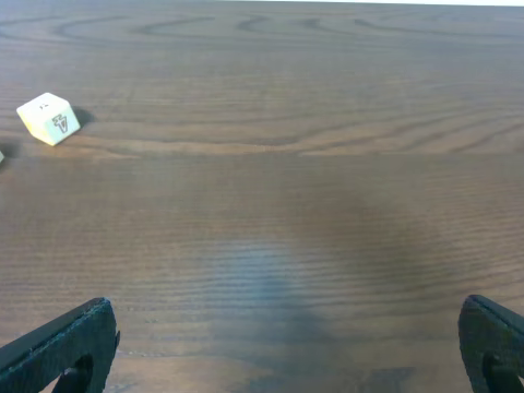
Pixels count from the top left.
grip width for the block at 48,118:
4.1cm
